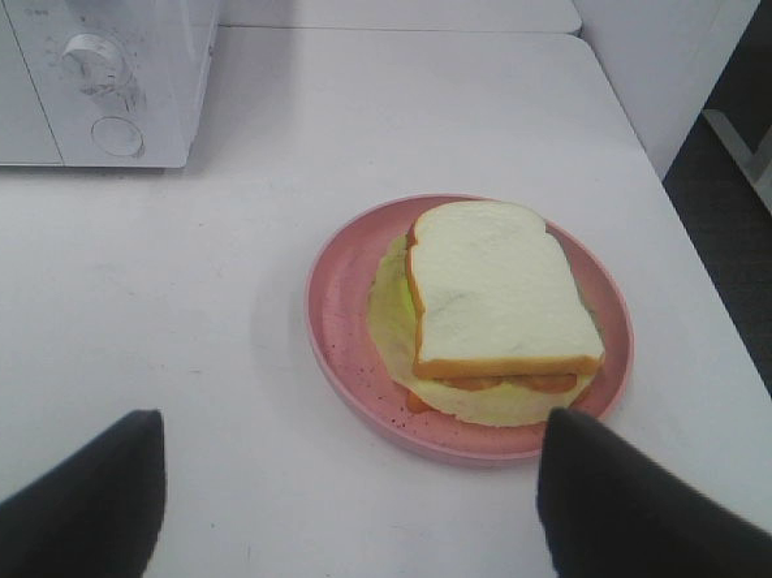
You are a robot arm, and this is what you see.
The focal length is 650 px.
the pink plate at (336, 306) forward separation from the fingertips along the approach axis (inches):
12.1
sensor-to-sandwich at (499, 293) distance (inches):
15.6
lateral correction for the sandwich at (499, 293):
right
